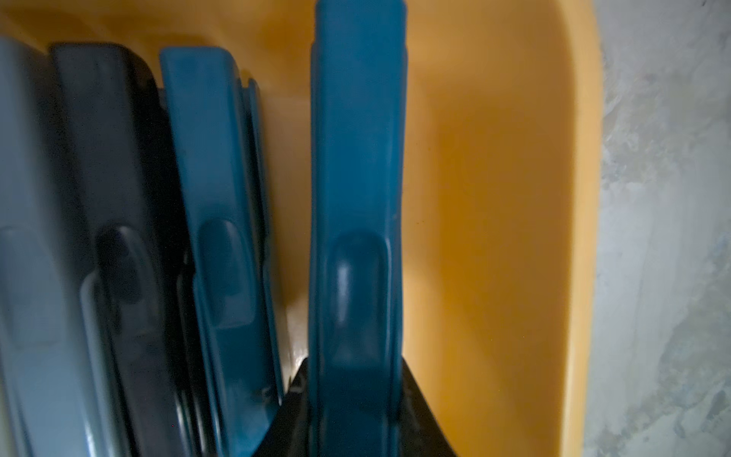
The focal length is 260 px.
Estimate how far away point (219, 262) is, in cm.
8.3
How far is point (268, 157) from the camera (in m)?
0.111
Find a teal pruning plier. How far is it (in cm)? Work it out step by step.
Pixel: (356, 197)
Edges: (311, 228), (401, 228)
Span in pixels = 401 - 311 = 90 px
Real span ≈ 2.2 cm
Distance from the camera = focal length · real span / span in pixels = 260 · 2.2 / 90 = 6.4 cm
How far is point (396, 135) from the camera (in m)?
0.061
